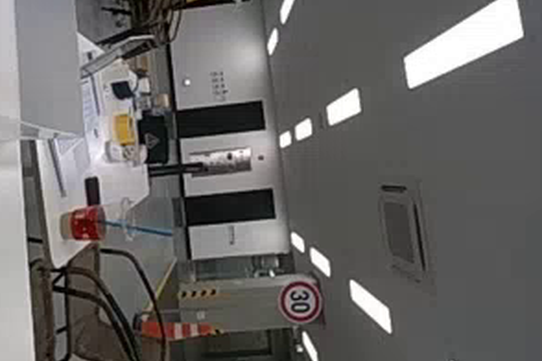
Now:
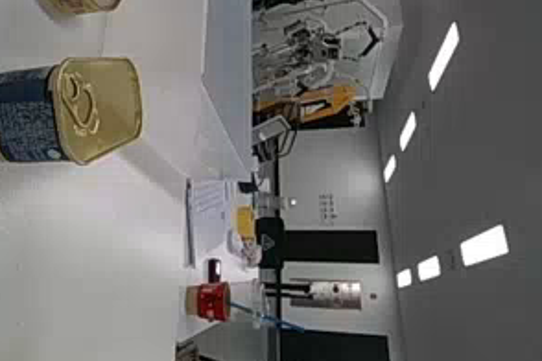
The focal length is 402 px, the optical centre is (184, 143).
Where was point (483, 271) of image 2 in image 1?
[344, 129]
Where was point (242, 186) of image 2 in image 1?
[117, 91]
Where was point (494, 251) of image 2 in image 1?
[352, 111]
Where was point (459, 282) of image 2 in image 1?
[327, 139]
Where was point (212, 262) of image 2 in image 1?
[88, 181]
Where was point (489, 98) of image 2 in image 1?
out of view
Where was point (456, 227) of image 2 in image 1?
[324, 92]
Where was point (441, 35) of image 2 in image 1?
out of view
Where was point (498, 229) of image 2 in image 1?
[354, 92]
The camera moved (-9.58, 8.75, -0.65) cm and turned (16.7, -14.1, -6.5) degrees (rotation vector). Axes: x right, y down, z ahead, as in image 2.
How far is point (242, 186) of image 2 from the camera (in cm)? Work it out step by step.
Same point in image 1: (117, 91)
Lens distortion: small
With the camera's turn undone = (117, 91) rotated by (-16.7, 14.1, 6.5) degrees = (217, 208)
Parallax in x = 217 - 242 = -25 px
Pixels from centre = 217 - 184 = 33 px
Depth = (focal length · move right - pixels from centre · move ahead) / parallax = (402 · (-9.58) - 33 · (-0.65)) / (-25) = (-3851.16 - (-21.45)) / (-25) = -3829.71 / (-25) = 153.2 cm
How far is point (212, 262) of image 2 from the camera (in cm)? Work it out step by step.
Same point in image 1: (88, 181)
Lens distortion: small
With the camera's turn undone = (88, 181) rotated by (-16.7, 14.1, 6.5) degrees = (175, 297)
Parallax in x = 175 - 212 = -37 px
Pixels from centre = 175 - 184 = -9 px
Depth = (focal length · move right - pixels from centre · move ahead) / parallax = (402 · (-9.58) - (-9) · (-0.65)) / (-37) = (-3851.16 - 5.85) / (-37) = -3857.01 / (-37) = 104.2 cm
